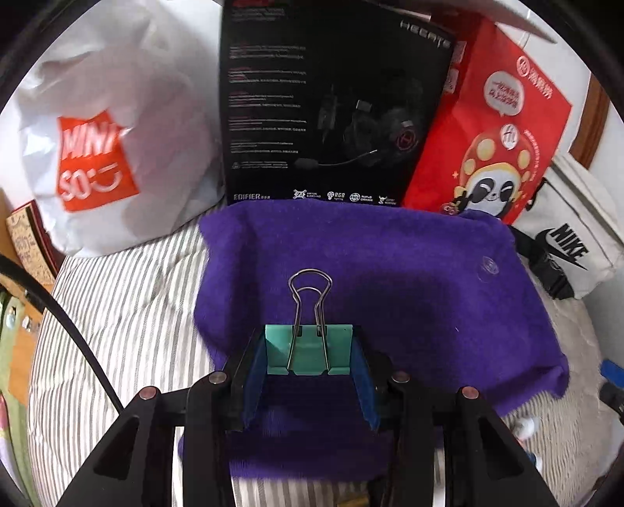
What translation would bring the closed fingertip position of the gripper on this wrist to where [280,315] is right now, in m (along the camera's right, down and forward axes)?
(-0.021, -0.001, 0.049)

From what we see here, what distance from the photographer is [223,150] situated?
19.9cm

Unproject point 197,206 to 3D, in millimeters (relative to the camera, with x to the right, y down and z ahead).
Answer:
(-119, -69, 232)

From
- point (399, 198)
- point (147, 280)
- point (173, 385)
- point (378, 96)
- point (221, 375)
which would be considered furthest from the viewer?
point (399, 198)

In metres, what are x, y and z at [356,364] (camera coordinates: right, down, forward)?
(0.021, 0.041, 0.098)

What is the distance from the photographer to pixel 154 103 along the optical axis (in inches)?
4.18

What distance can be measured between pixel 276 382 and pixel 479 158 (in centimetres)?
30.3

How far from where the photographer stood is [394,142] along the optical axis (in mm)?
208

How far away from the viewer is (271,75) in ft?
0.483

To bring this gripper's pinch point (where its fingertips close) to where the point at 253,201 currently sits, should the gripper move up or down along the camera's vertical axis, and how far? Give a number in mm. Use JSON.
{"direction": "up", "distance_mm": 98}

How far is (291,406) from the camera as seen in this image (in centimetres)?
13.8

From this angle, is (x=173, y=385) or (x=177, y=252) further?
(x=177, y=252)

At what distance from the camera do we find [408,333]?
0.591ft

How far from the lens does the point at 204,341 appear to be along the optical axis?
0.407ft

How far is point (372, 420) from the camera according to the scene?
0.069 m

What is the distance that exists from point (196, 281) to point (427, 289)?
21.4cm

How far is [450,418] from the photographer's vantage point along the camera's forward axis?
6.1 centimetres

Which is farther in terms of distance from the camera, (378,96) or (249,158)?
(249,158)

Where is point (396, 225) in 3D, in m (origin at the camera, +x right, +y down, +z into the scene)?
(0.090, -0.046, 0.229)

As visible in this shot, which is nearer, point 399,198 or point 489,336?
point 489,336

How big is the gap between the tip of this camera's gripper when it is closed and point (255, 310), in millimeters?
58

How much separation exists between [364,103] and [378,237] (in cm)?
13.3

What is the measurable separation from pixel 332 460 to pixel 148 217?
244 millimetres

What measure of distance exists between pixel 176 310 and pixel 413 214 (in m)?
0.244

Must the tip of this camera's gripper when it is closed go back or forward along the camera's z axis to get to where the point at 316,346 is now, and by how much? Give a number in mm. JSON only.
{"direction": "back", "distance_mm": 19}

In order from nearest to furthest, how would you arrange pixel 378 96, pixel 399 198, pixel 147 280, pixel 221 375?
pixel 221 375 < pixel 378 96 < pixel 147 280 < pixel 399 198

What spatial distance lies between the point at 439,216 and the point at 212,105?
256mm
